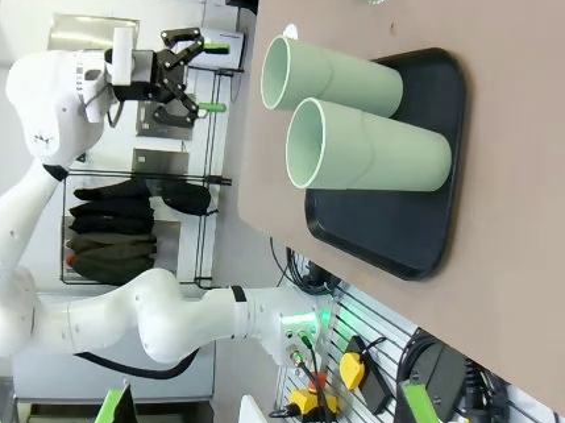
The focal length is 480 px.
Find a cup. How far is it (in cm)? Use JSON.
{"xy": [340, 146], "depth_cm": 41.3}
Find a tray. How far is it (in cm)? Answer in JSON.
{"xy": [393, 229], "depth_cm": 57.4}
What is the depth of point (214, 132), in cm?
429.0
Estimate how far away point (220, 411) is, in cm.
435.5
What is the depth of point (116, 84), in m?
0.621
